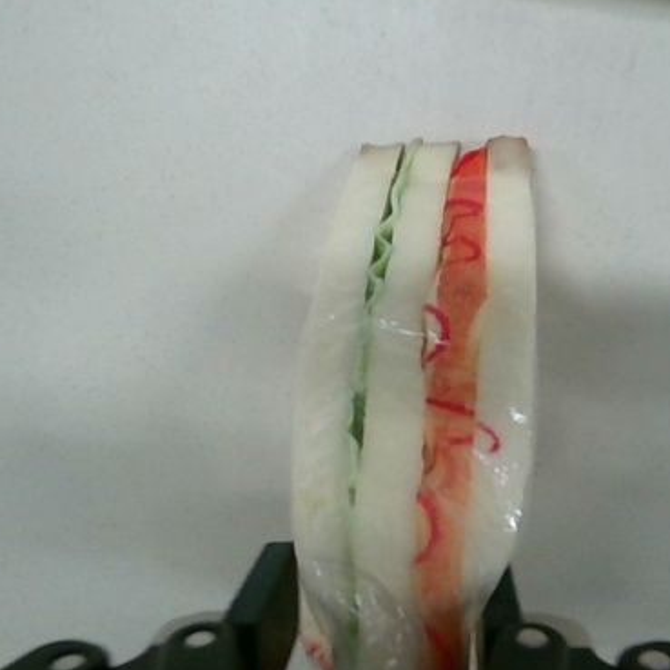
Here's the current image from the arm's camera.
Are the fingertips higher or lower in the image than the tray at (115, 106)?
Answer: Lower
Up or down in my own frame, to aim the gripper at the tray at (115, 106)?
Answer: Up
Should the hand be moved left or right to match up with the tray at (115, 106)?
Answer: Left
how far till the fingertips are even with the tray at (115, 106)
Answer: About 5.1 centimeters
